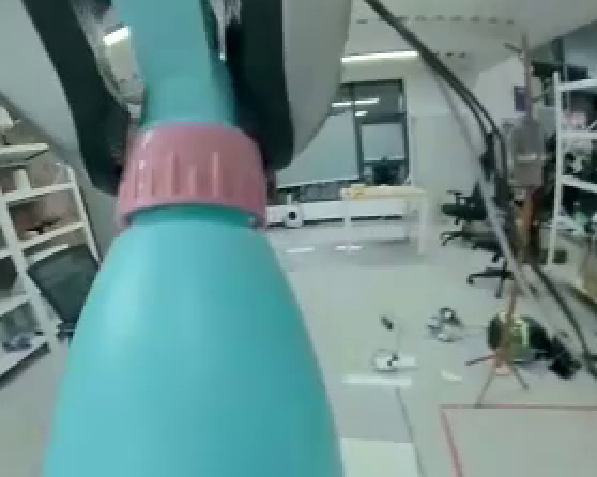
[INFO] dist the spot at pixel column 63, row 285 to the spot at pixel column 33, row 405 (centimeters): 108
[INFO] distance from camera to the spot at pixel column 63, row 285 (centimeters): 149
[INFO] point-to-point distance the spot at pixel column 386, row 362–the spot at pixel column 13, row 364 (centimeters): 298
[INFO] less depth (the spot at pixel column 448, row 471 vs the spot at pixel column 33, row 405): spot at pixel column 448, row 471
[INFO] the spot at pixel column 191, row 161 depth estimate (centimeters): 6
